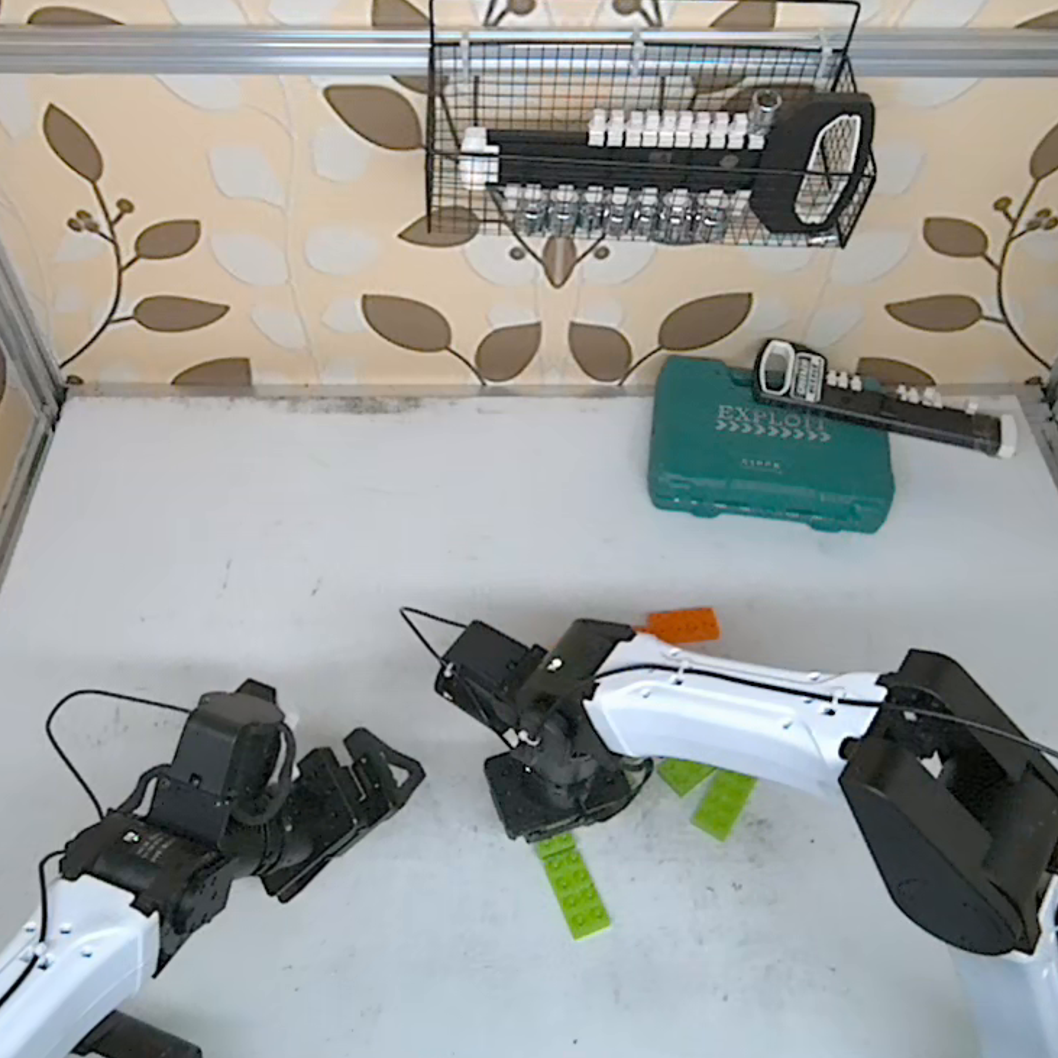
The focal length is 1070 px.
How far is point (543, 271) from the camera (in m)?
1.14
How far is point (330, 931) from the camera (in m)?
0.86
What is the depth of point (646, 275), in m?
1.14
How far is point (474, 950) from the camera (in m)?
0.85
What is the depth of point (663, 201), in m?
0.89
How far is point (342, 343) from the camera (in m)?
1.21
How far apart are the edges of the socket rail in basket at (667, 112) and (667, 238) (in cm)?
10.4
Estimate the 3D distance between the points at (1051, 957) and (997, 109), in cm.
75.6
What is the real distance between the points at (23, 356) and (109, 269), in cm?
16.0
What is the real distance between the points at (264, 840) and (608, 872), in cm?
31.9
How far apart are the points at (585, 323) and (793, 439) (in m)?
0.26
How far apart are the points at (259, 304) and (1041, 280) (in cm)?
84.8
